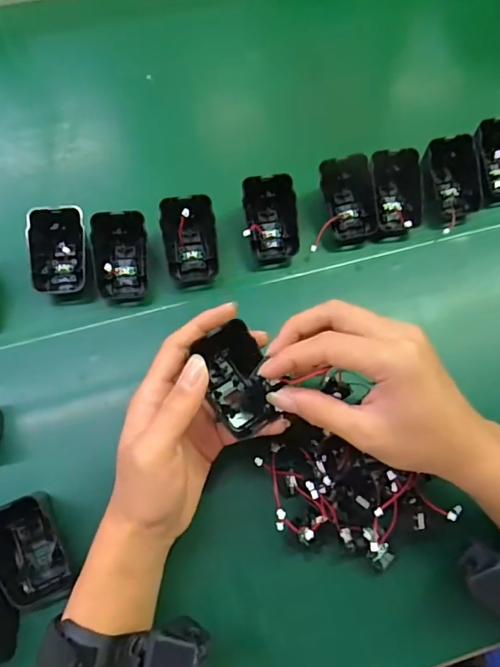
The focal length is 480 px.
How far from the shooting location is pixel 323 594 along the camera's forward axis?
0.335 m

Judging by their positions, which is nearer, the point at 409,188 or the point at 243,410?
the point at 243,410

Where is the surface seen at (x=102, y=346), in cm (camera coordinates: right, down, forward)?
(-11.9, 1.1, 38.6)

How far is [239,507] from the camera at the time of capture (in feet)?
1.139

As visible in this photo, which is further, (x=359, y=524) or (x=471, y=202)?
(x=471, y=202)

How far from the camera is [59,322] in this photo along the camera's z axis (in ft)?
1.337

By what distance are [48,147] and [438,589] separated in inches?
19.39

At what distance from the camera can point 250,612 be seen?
0.327 m

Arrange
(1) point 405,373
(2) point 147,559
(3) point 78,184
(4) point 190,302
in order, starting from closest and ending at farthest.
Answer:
1. (1) point 405,373
2. (2) point 147,559
3. (4) point 190,302
4. (3) point 78,184

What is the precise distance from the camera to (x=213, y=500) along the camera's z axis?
34.7 centimetres

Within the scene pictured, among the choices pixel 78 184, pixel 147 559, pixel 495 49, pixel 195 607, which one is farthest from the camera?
pixel 495 49

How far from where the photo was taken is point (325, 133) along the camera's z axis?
825 millimetres

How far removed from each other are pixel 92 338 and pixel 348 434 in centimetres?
22.2

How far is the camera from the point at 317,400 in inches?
11.26

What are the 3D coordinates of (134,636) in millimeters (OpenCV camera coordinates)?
(-67, 176, 279)

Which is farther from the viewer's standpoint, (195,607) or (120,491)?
(195,607)

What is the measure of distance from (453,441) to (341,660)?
0.191m

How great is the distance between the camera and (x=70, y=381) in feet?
1.227

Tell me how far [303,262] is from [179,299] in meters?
0.115

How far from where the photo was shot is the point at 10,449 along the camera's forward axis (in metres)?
0.367

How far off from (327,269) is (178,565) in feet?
0.861

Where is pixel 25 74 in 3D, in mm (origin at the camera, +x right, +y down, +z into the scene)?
(-282, -326, 603)

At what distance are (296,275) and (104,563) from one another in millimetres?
264
